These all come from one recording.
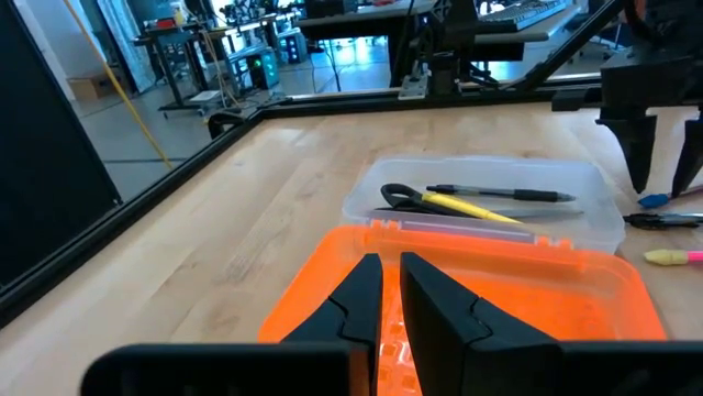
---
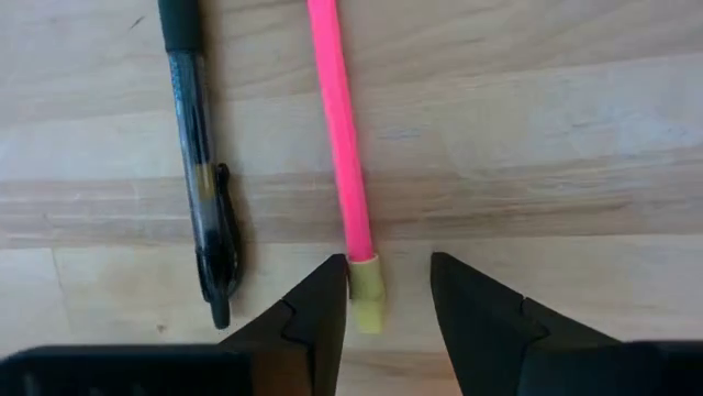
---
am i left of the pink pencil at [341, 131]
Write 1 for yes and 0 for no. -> 0
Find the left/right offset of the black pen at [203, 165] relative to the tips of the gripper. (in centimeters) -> 5.0 centimeters to the left.
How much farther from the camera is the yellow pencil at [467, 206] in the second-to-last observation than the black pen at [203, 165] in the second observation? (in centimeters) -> 23.0 centimeters.
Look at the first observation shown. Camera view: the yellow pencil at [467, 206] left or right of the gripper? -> Right.
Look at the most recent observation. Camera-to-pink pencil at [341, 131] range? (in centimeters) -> 8.7 centimeters.
